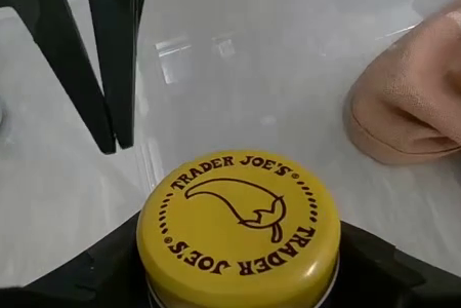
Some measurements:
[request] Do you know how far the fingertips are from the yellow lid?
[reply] 35 millimetres.
